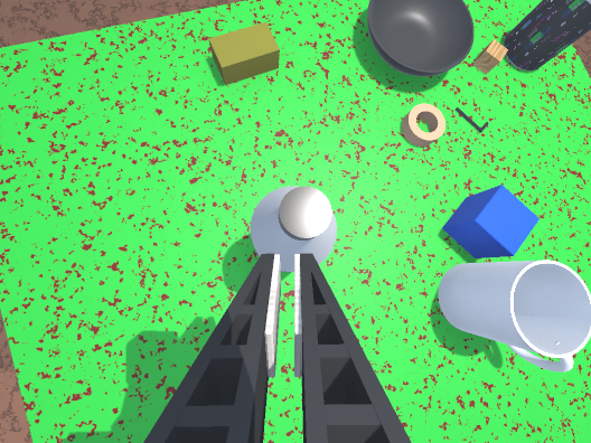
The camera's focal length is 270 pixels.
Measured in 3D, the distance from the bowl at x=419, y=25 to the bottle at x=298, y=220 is 447 mm.
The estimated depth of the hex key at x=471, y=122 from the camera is 407 mm.
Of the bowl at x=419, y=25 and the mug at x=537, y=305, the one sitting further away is the bowl.
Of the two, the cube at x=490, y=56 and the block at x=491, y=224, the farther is the cube.
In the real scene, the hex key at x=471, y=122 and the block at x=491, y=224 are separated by 178 mm, point to point.
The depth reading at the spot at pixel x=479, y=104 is 418 mm.
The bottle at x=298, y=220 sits 153 mm from the camera.
